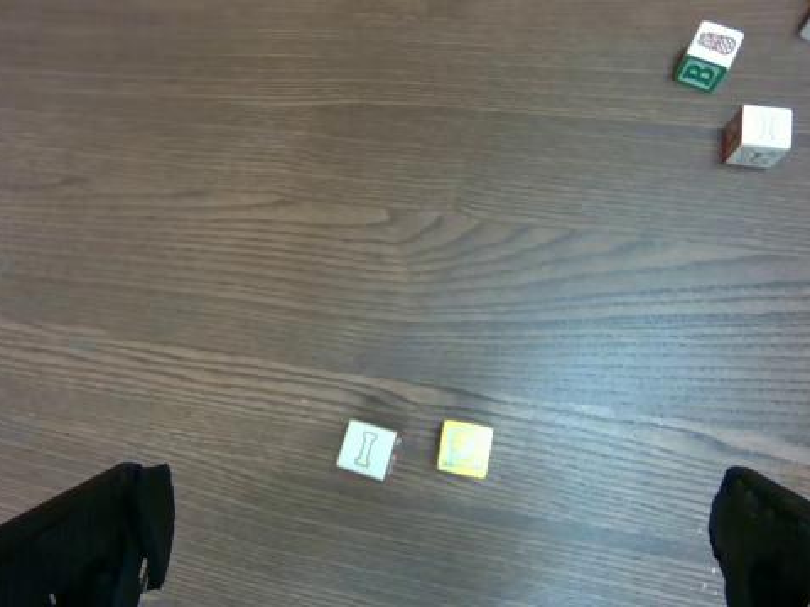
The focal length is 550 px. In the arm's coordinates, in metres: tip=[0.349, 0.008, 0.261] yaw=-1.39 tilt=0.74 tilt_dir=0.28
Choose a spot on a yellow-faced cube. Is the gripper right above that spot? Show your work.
Yellow-faced cube: at (466, 437)
Where the gripper would land: (456, 472)
Gap right in the picture ≈ 0.007 m
Gap up in the picture ≈ 0.020 m
Picture right, in the arm's axes = (cos(yaw), sin(yaw)) = (cos(-1.39), sin(-1.39)) = (0.180, -0.984)
Picture up, in the arm's axes = (-sin(yaw), cos(yaw)) = (0.984, 0.180)
Move = gap right × picture right + gap up × picture up = 0.007 × (0.180, -0.984) + 0.020 × (0.984, 0.180) = (0.021, -0.003) m
Goal = tip + move = (0.349, 0.008) + (0.021, -0.003) = (0.370, 0.005) m
Length of the move = √(0.021² + (-0.003)²) = 0.021 m
Lined up (within 0.02 m)? 0.021 ≥ 0.02, so no
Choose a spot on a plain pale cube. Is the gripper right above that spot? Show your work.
Plain pale cube: at (760, 127)
Where the gripper would land: (456, 472)
Gap right in the picture ≈ 0.201 m
Gap up in the picture ≈ 0.216 m
Picture right, in the arm's axes = (cos(yaw), sin(yaw)) = (cos(-1.39), sin(-1.39)) = (0.180, -0.984)
Picture up, in the arm's axes = (-sin(yaw), cos(yaw)) = (0.984, 0.180)
Move = gap right × picture right + gap up × picture up = 0.201 × (0.180, -0.984) + 0.216 × (0.984, 0.180) = (0.249, -0.159) m
Goal = tip + move = (0.349, 0.008) + (0.249, -0.159) = (0.598, -0.151) m
Length of the move = √(0.249² + (-0.159)²) = 0.295 m
Lined up (within 0.02 m)? 0.295 ≥ 0.02, so no
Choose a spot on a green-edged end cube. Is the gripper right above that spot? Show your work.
Green-edged end cube: at (699, 75)
Where the gripper would land: (456, 472)
Gap right in the picture ≈ 0.176 m
Gap up in the picture ≈ 0.271 m
Picture right, in the arm's axes = (cos(yaw), sin(yaw)) = (cos(-1.39), sin(-1.39)) = (0.180, -0.984)
Picture up, in the arm's axes = (-sin(yaw), cos(yaw)) = (0.984, 0.180)
Move = gap right × picture right + gap up × picture up = 0.176 × (0.180, -0.984) + 0.271 × (0.984, 0.180) = (0.298, -0.124) m
Goal = tip + move = (0.349, 0.008) + (0.298, -0.124) = (0.647, -0.116) m
Length of the move = √(0.298² + (-0.124)²) = 0.323 m
Lined up (within 0.02 m)? 0.323 ≥ 0.02, so no
